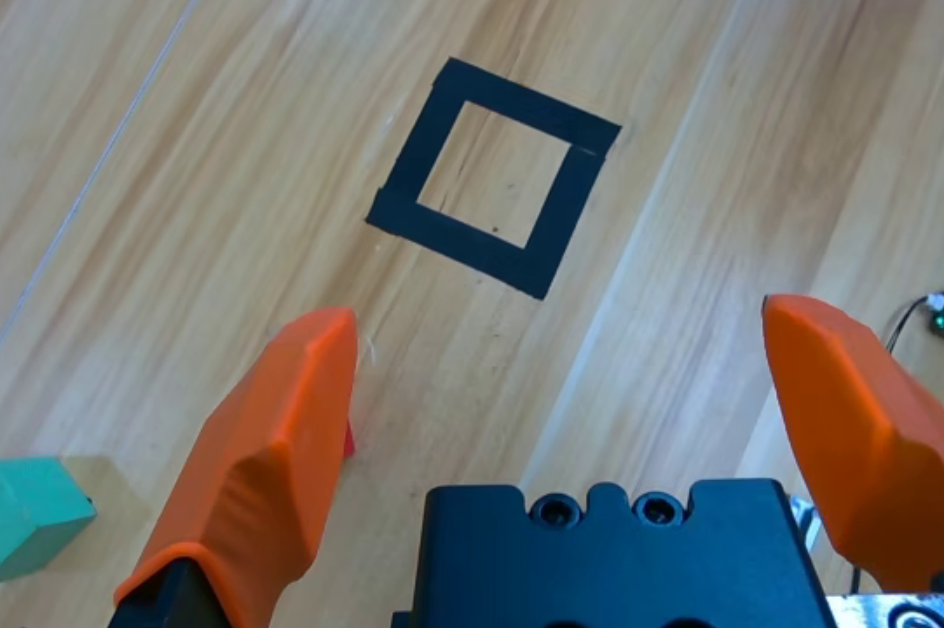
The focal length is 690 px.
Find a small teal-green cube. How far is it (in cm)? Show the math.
Location: (23, 515)
Edges: (28, 457), (28, 573)
Apparent size = 573 − 457 = 116 px
True size ≈ 5.5 cm
Depth = focal length × true size / apparent size = 690 × 5.5 / 116 = 32.7 cm
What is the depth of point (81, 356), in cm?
36.1
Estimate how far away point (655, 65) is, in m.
0.367
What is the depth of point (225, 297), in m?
0.361
